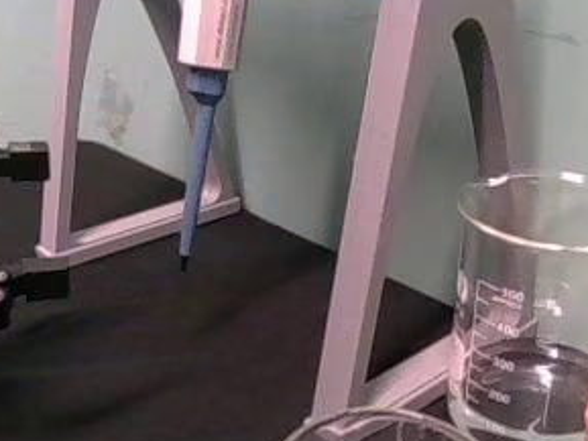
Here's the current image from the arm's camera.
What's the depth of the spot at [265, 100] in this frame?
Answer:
Estimated at 24.2 inches.
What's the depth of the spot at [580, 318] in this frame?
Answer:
Estimated at 13.0 inches.
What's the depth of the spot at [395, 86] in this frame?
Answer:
Estimated at 13.2 inches.
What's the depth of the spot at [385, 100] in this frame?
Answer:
Estimated at 13.4 inches.
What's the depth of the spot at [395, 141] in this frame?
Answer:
Estimated at 13.3 inches.
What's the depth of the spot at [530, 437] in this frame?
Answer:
Estimated at 14.1 inches.
